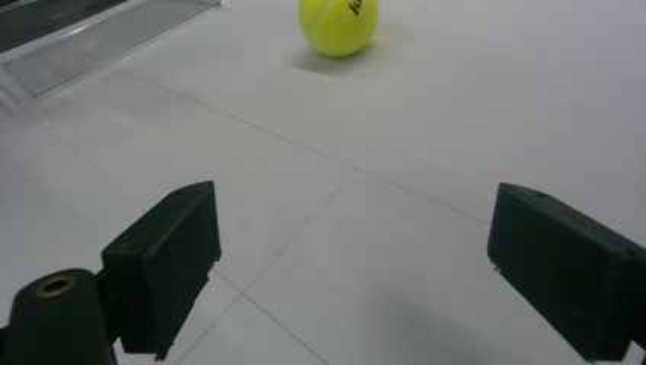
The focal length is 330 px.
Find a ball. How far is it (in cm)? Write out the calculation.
Pixel: (340, 25)
Opposite edges: (300, 28), (375, 28)
Size in the image = 375 - 300 = 75 px
Actual size: about 6.0 cm
Distance from the camera = focal length * actual size / size in the image = 330 * 6.0 / 75 = 26.4 cm
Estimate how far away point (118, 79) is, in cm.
33.4
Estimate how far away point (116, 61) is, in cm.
36.5
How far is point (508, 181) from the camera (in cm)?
17.2
